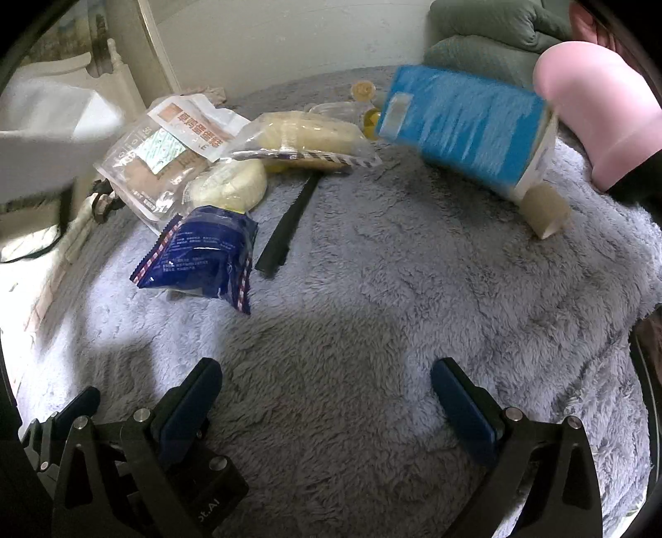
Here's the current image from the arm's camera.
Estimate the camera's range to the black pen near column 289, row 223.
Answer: 16.8 centimetres
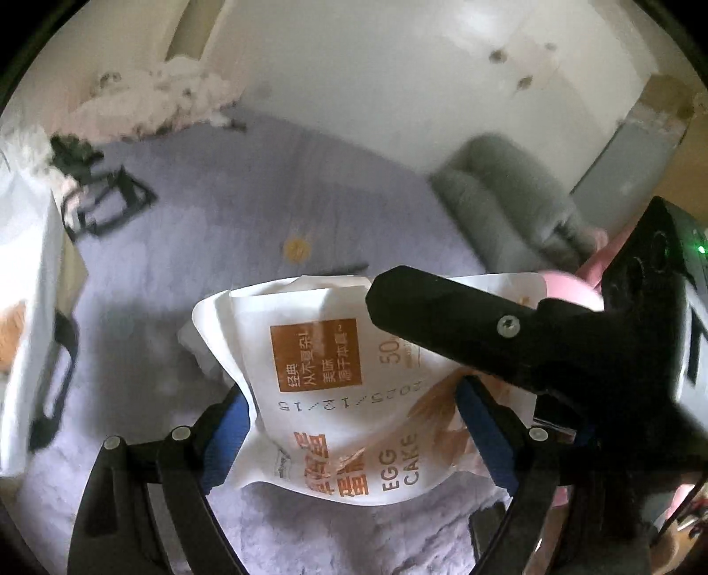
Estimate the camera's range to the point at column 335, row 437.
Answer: 12.1 centimetres
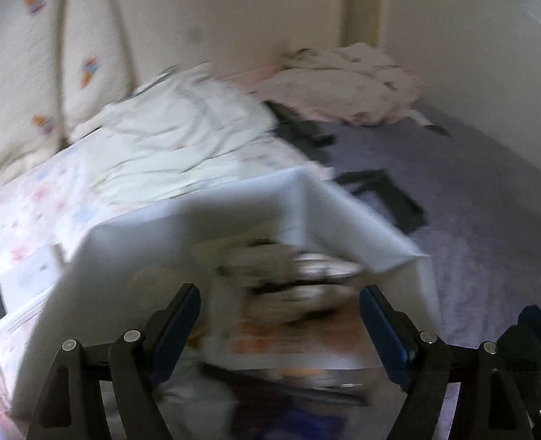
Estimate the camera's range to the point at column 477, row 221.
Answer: 32.6 centimetres
